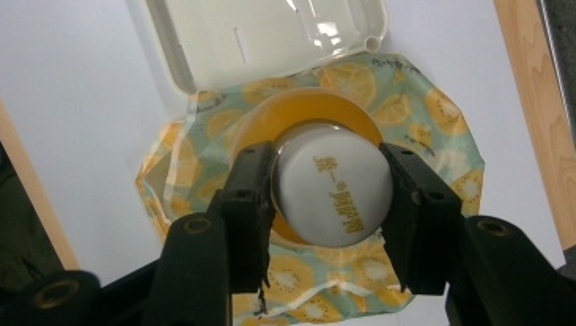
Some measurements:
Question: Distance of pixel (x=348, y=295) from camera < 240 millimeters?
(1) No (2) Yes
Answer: (1)

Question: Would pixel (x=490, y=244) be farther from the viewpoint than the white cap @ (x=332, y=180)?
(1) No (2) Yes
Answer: (1)

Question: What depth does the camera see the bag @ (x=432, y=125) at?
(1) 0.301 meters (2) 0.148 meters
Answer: (1)

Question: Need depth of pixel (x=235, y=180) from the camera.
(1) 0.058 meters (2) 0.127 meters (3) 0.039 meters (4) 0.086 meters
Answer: (4)

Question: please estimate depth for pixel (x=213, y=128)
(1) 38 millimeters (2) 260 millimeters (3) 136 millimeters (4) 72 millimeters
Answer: (2)

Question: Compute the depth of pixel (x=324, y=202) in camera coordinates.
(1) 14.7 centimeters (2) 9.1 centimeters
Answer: (2)

